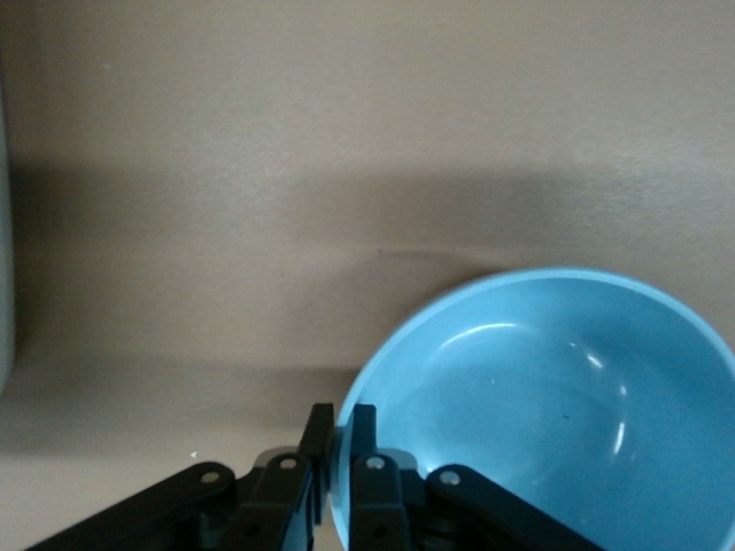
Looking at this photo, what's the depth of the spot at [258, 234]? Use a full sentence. In this image, the depth of the spot at [258, 234] is roughly 17.5 cm.
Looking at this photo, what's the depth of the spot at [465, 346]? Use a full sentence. In this image, the depth of the spot at [465, 346] is roughly 17.9 cm.
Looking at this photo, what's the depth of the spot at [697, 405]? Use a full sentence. In this image, the depth of the spot at [697, 405] is roughly 15.3 cm.
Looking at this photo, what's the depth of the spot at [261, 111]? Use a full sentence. In this image, the depth of the spot at [261, 111] is roughly 16.6 cm.
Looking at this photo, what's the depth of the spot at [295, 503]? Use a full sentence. In this image, the depth of the spot at [295, 503] is roughly 10.3 cm.
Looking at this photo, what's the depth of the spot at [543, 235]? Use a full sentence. In this image, the depth of the spot at [543, 235] is roughly 17.5 cm.
